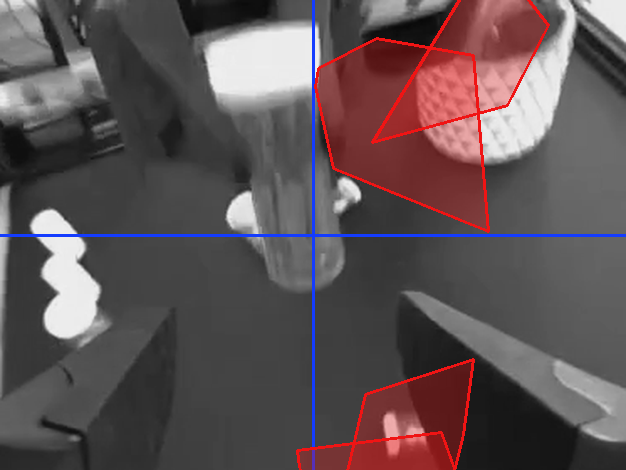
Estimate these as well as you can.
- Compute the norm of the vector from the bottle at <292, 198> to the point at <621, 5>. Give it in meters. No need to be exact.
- Roughly 2.28 metres.
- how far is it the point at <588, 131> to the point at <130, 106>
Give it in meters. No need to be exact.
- Roughly 0.52 metres.
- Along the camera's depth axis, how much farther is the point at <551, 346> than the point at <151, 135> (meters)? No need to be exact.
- Roughly 0.27 metres.
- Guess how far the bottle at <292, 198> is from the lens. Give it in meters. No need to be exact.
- Roughly 0.13 metres.
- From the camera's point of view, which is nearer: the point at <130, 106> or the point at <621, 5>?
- The point at <130, 106>.
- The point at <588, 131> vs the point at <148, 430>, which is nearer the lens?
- The point at <148, 430>.
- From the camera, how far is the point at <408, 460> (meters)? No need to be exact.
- Roughly 0.42 metres.
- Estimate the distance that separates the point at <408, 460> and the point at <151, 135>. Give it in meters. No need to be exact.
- Roughly 0.34 metres.
